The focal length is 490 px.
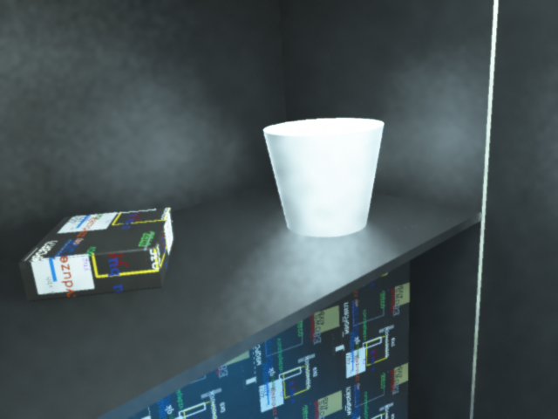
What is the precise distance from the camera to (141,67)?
410mm

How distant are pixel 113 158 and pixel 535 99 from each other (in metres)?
0.32

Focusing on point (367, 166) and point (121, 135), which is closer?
point (367, 166)

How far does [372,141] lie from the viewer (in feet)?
1.13

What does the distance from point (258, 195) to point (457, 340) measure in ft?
0.75

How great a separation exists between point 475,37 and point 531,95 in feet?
0.25

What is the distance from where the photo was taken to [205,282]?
0.988 ft

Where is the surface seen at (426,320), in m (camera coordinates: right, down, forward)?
(0.139, 0.105, 0.462)

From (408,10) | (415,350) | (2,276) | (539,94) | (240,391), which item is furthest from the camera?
(415,350)

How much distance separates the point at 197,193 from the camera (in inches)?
18.52

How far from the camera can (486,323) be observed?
411mm

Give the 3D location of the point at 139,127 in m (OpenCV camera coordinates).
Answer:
(-0.119, -0.069, 0.418)

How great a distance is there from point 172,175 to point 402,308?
9.29 inches

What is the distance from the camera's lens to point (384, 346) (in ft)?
1.39

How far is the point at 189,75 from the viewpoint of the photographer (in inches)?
17.43

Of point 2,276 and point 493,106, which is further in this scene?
point 493,106

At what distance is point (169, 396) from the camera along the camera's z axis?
1.106ft
